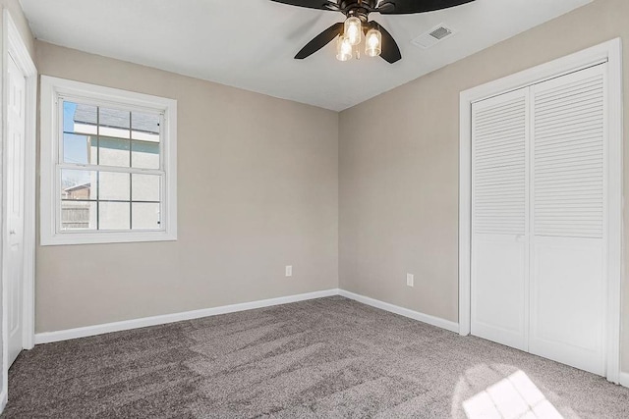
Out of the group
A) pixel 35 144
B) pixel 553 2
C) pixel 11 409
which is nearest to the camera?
pixel 11 409

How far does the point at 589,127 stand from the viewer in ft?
7.74

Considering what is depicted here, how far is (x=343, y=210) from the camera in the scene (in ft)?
15.1

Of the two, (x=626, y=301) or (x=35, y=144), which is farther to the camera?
(x=35, y=144)

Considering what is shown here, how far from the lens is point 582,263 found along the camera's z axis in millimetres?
2389

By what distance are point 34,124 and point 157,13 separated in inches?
52.5

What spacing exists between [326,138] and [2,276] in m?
3.51

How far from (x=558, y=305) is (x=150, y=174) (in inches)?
142

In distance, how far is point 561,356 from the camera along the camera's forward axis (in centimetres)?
248

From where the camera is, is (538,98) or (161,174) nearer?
(538,98)

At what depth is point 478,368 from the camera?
2.40 metres

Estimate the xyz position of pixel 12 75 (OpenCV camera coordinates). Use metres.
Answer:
(-2.03, -0.90, 2.36)

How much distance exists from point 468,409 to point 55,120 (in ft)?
12.2

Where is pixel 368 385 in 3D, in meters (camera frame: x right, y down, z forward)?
(0.33, 1.09, 2.18)

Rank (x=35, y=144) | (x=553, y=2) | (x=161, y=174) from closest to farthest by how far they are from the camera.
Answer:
(x=553, y=2), (x=35, y=144), (x=161, y=174)

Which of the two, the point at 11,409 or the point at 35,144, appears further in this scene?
the point at 35,144

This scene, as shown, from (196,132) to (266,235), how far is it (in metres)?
1.35

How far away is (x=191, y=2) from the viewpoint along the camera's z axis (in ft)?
7.73

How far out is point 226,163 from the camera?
379cm

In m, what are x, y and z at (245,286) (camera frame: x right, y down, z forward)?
(-0.77, 0.85, 3.89)

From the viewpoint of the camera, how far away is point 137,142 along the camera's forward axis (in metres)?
3.41

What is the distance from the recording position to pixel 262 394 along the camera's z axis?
6.76 feet

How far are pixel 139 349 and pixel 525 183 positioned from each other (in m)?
3.25
